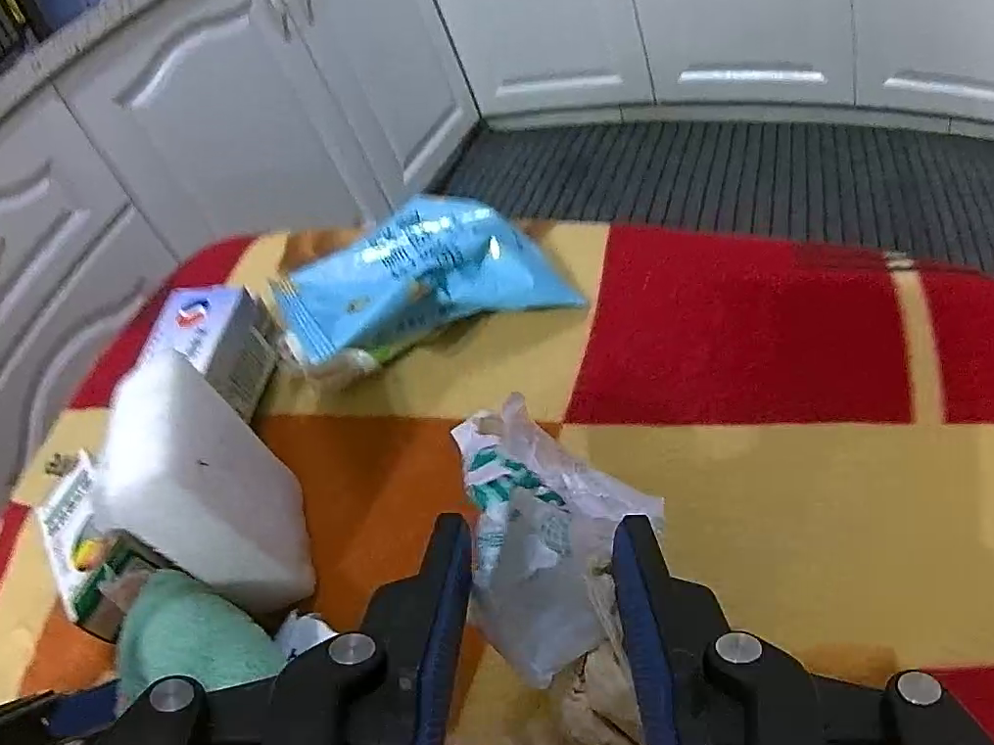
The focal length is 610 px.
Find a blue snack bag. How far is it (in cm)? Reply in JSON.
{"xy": [426, 273], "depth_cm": 22.1}
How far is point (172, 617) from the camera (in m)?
0.148
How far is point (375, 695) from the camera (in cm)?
7.1
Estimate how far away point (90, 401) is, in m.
0.346
